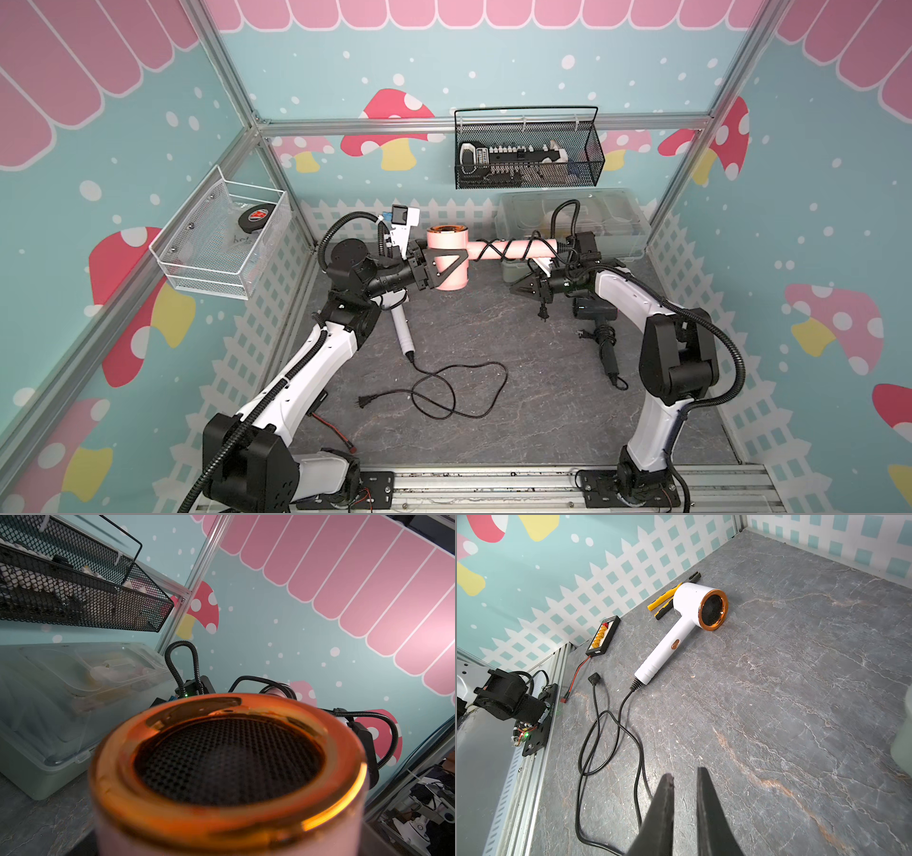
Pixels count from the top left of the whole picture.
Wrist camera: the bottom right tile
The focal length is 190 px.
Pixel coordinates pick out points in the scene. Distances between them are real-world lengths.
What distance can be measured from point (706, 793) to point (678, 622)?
14.24 inches

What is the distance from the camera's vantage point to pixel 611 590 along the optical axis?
647 mm

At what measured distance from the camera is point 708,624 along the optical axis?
39.6 centimetres

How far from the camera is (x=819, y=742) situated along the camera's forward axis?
0.759 feet

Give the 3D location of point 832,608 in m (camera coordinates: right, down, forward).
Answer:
(0.242, -0.117, 0.312)

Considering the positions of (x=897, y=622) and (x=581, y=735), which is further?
(x=581, y=735)

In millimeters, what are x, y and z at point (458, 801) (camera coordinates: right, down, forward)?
(-582, 278, 490)

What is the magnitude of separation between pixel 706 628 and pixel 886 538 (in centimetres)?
31.3

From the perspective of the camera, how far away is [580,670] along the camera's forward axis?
1.871ft

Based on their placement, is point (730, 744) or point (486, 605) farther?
point (486, 605)

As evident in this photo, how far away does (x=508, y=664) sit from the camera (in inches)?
27.59

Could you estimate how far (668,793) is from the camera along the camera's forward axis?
0.082m

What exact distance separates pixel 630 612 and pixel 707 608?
339 millimetres

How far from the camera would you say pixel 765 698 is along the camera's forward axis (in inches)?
11.27

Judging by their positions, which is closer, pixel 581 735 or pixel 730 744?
pixel 730 744

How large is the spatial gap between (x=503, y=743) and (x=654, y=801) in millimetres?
689

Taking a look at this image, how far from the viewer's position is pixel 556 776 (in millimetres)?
389
